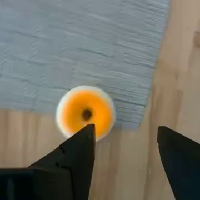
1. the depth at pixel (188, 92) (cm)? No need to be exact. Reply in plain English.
The distance between the lens and pixel (188, 92) is 19 centimetres.
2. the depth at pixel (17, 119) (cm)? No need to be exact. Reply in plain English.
The distance between the lens and pixel (17, 119) is 17 centimetres.
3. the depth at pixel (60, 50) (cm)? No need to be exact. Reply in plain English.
The distance between the lens and pixel (60, 50) is 16 centimetres.
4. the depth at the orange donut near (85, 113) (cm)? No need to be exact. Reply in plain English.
The distance between the lens and the orange donut near (85, 113) is 17 centimetres.
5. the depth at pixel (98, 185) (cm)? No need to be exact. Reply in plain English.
The distance between the lens and pixel (98, 185) is 19 centimetres.
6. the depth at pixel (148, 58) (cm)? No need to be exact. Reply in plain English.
The distance between the lens and pixel (148, 58) is 18 centimetres.
